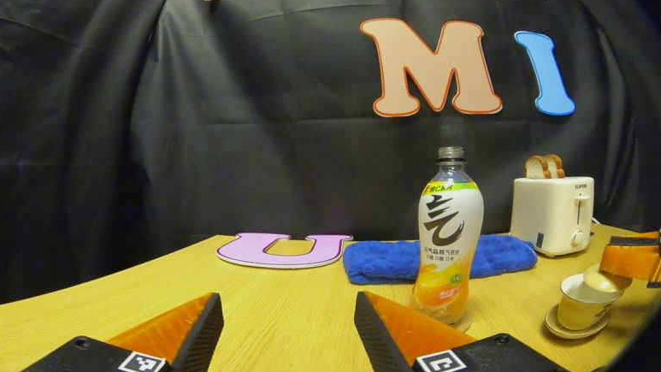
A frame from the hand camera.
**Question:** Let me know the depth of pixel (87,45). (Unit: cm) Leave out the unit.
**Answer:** 47.8

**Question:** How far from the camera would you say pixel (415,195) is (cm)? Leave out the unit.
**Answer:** 75.0

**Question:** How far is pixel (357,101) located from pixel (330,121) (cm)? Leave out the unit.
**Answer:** 10.2

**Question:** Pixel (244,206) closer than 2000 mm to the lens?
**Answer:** yep

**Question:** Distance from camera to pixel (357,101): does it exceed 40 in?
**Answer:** nope

